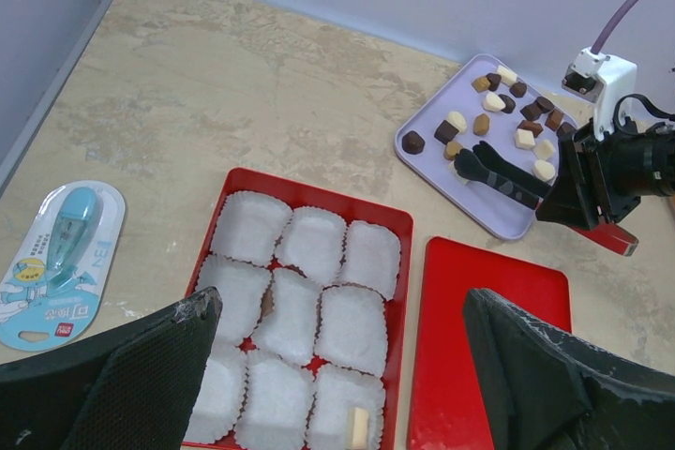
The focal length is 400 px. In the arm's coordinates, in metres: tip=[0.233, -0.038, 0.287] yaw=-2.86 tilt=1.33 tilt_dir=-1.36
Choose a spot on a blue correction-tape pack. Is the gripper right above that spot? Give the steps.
Blue correction-tape pack: pixel (46, 297)
Going straight down, the gripper lands at: (285, 383)
Offset right in the image ≈ -0.214 m
Offset up in the image ≈ 0.065 m
Image right, in the arm's axes = (cos(yaw), sin(yaw)) = (cos(-2.86), sin(-2.86)) = (-0.961, -0.278)
Image up, in the arm's axes = (-sin(yaw), cos(yaw)) = (0.278, -0.961)
Move = offset right × image right + offset up × image up = -0.214 × (-0.961, -0.278) + 0.065 × (0.278, -0.961) = (0.224, -0.003) m
Goal = tip + move = (0.233, -0.038) + (0.224, -0.003) = (0.457, -0.041) m
Length of the move = √(0.224² + (-0.003)²) = 0.224 m
Lined up (within 0.02 m)? 0.224 ≥ 0.02, so no
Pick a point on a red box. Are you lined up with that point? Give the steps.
Red box: pixel (294, 192)
Going straight down, the gripper lands at: (285, 383)
Offset right in the image ≈ -0.011 m (measured in the arm's xy plane; from this camera angle, the point appears right of the landing spot)
Offset up in the image ≈ 0.192 m
Image right, in the arm's axes = (cos(yaw), sin(yaw)) = (cos(-2.86), sin(-2.86)) = (-0.961, -0.278)
Image up, in the arm's axes = (-sin(yaw), cos(yaw)) = (0.278, -0.961)
Move = offset right × image right + offset up × image up = -0.011 × (-0.961, -0.278) + 0.192 × (0.278, -0.961) = (0.064, -0.181) m
Goal = tip + move = (0.233, -0.038) + (0.064, -0.181) = (0.297, -0.219) m
Length of the move = √(0.064² + (-0.181)²) = 0.192 m
Lined up (within 0.02 m)? 0.192 ≥ 0.02, so no
